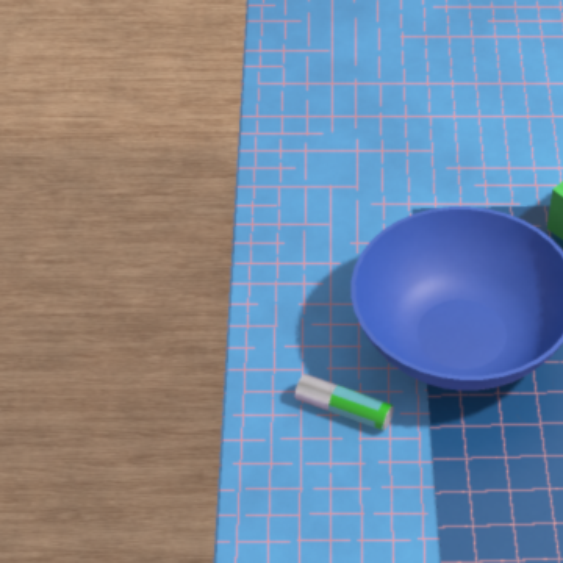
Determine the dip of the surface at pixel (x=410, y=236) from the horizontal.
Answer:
approx. 67 degrees
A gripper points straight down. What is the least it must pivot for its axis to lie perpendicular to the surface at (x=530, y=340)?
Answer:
approx. 39 degrees
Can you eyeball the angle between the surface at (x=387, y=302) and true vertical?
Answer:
approx. 45 degrees
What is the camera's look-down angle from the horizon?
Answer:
approx. 49 degrees
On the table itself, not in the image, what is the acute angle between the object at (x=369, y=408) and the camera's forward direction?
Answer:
approx. 62 degrees
